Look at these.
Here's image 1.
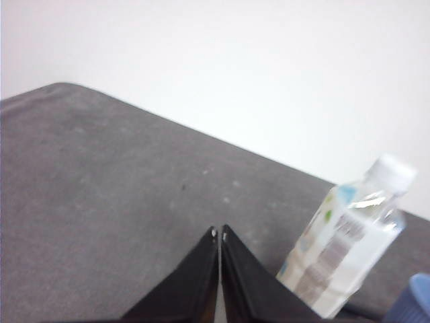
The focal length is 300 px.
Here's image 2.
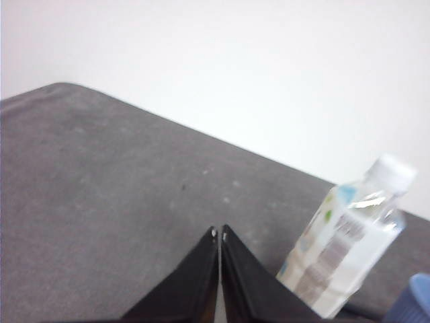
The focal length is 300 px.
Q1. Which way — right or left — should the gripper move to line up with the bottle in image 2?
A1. Right.

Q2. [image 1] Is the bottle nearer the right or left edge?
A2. Right.

